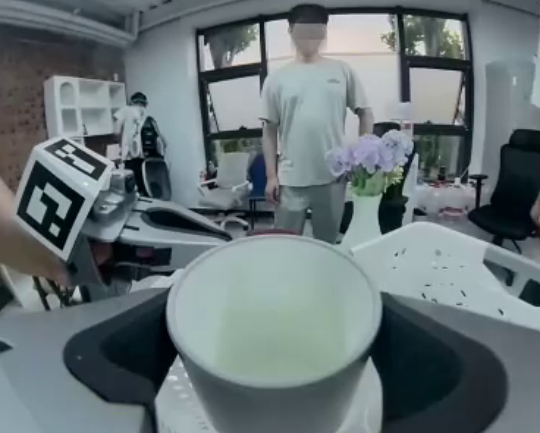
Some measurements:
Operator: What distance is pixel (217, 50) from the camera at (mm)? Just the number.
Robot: 2441
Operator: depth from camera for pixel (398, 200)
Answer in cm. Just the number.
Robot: 141.7
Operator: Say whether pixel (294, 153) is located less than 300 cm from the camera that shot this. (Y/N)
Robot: Y
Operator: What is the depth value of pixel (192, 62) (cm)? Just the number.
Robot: 237.6
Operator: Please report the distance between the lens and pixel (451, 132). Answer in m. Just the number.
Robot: 2.162
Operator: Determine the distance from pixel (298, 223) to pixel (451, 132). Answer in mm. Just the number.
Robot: 2510
